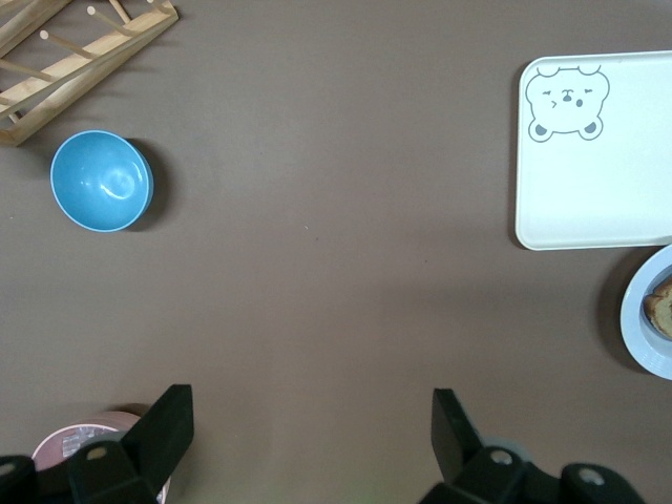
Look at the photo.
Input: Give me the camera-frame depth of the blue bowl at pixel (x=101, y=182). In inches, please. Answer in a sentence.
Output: The estimated depth of the blue bowl at pixel (x=101, y=182) from the camera is 22.9 inches.
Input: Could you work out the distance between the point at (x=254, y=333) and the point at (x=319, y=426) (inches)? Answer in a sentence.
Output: Measured point to point, the point at (x=254, y=333) and the point at (x=319, y=426) are 7.3 inches apart.
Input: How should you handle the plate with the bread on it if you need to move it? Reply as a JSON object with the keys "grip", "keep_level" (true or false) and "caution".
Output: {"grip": "hold it gently but firmly by the rim", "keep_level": true, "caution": "move slowly so the bread does not slide off"}
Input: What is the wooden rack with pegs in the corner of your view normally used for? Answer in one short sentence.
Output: It is normally used for holding dishes upright while they dry or are stored.
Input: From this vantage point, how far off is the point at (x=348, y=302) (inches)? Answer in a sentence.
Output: Measured from the camera, the point at (x=348, y=302) is 24.5 inches away.
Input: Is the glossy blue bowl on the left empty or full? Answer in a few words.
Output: It is empty.
